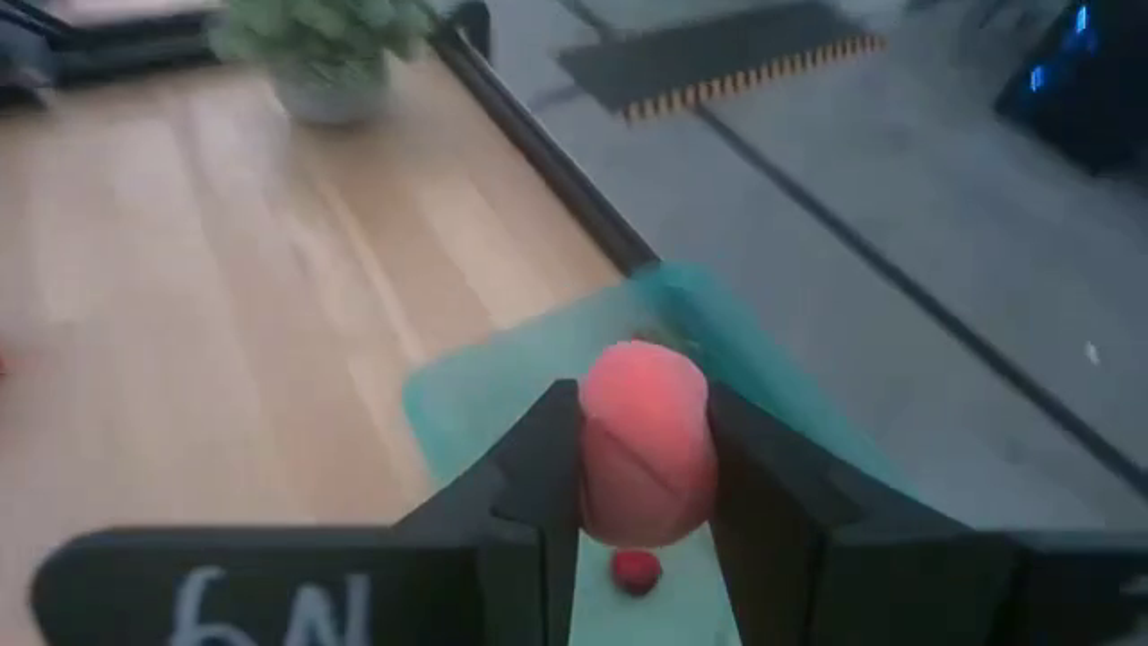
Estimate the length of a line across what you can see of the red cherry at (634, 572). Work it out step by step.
Physical size: about 2.4 cm
Edges: (612, 572), (660, 572)
Size in pixels = 660 - 612 = 48 px
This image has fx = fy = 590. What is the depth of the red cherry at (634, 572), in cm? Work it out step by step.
Depth = focal length * physical size / size in pixels = 590 * 2.4 / 48 = 29.5 cm
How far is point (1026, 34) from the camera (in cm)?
267.0
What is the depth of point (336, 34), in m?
0.39
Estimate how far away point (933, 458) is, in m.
1.36
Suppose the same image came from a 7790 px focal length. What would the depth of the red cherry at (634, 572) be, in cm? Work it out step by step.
Depth = focal length * physical size / size in pixels = 7790 * 2.4 / 48 = 389.5 cm
